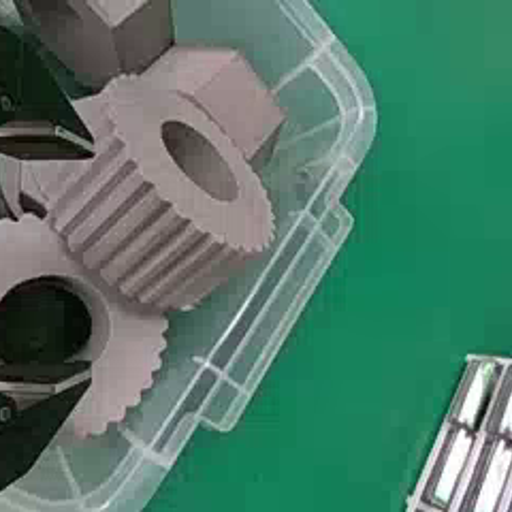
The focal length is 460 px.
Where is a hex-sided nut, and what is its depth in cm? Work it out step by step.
Pixel: (210, 73)
Edge pixels: (170, 50), (276, 133)
Span in pixels = √((276 - 170)² + (133 - 50)²) = 135 px
Real span ≈ 8.5 cm
Depth = focal length · real span / span in pixels = 460 · 8.5 / 135 = 29.0 cm
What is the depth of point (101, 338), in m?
0.231
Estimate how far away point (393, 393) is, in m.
0.450
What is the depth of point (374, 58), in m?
0.476
